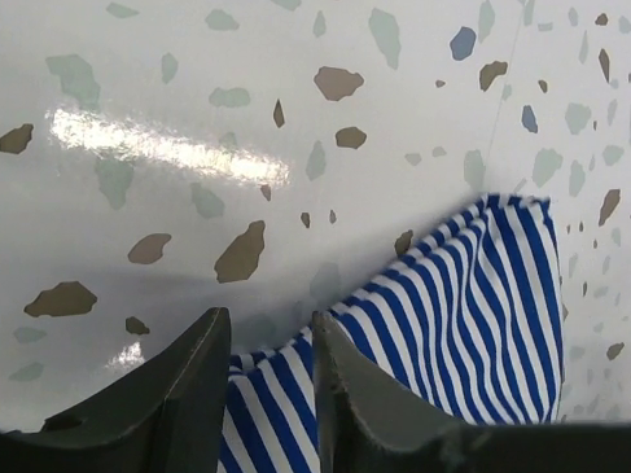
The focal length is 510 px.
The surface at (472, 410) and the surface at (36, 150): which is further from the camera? The surface at (472, 410)
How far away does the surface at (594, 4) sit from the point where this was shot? 25.4 centimeters
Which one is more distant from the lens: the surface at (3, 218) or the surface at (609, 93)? The surface at (609, 93)
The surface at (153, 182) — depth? 15.4 centimeters
